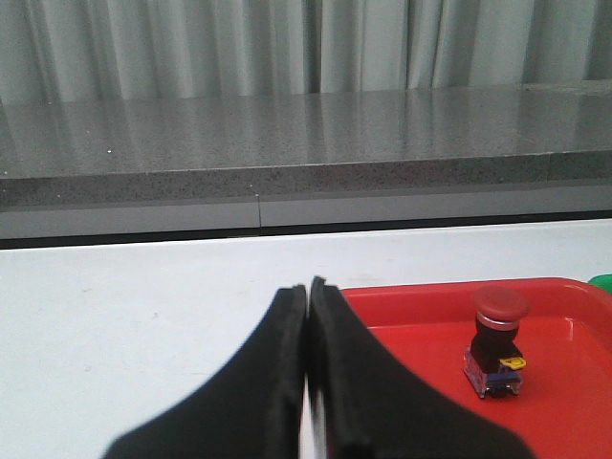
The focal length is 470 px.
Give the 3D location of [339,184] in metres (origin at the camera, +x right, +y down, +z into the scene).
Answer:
(0.044, -0.032, 0.618)

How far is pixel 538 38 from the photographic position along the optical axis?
4.036 feet

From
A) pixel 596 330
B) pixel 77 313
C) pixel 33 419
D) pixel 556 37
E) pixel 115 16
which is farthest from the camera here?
pixel 556 37

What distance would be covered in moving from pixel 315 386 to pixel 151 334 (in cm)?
38.8

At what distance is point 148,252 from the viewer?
60.6 centimetres

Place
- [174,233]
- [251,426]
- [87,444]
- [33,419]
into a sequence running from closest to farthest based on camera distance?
[251,426] → [87,444] → [33,419] → [174,233]

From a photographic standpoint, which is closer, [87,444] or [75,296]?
[87,444]

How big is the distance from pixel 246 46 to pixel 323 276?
2.556 ft

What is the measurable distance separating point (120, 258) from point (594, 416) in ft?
1.70

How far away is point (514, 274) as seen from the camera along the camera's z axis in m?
0.53

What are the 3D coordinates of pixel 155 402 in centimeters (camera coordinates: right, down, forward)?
(-11.8, 15.2, 36.9)

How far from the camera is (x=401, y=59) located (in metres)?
1.19

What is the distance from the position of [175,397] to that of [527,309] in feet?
0.89

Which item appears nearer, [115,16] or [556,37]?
[115,16]

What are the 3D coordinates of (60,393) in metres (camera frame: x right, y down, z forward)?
(-0.199, 0.150, 0.382)

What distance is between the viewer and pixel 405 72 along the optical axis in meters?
1.22

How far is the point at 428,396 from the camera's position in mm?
70

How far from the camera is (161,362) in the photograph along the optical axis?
0.41 m

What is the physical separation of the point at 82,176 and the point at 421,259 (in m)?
0.44

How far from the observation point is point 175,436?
0.06 m

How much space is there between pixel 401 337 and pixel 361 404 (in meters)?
0.38

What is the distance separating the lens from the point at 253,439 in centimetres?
6.0

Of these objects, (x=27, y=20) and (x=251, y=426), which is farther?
(x=27, y=20)
